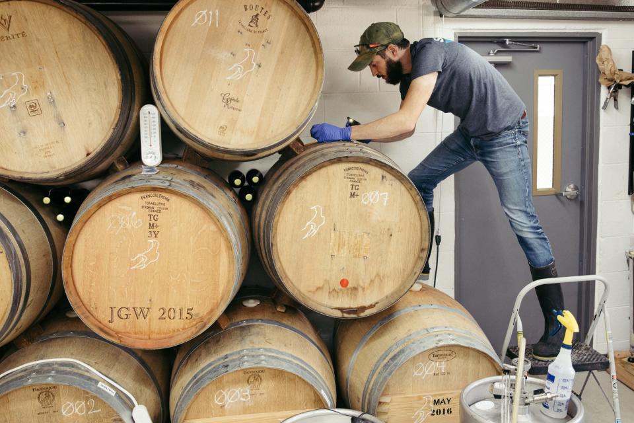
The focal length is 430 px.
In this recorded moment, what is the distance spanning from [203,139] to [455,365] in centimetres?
137

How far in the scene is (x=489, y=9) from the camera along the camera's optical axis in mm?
2768

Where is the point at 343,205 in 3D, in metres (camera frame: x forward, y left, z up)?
(1.67, -0.10, 0.02)

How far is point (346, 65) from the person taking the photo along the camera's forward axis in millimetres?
2582

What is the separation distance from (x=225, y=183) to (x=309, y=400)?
3.30 feet

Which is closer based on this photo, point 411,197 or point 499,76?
point 411,197

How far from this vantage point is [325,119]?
8.54ft

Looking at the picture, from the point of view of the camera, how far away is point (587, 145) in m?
3.08

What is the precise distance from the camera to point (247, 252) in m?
1.90

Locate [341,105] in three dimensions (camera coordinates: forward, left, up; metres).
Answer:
(2.61, -0.15, 0.64)

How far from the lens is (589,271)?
3176 millimetres

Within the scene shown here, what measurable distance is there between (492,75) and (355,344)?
1.53 m

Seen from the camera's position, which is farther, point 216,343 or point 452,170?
point 452,170

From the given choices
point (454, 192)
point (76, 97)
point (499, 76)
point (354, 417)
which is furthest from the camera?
point (454, 192)

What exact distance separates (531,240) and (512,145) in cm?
52

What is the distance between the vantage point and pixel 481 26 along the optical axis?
281cm

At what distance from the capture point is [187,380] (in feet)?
5.56

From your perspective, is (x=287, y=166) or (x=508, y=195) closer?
(x=287, y=166)

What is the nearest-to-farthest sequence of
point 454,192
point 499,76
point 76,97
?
point 76,97 < point 499,76 < point 454,192

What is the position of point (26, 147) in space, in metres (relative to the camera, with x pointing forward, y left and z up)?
(1.69, 1.13, 0.25)

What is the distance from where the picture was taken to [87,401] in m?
1.65

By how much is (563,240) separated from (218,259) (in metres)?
2.67

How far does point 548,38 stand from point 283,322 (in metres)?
2.60
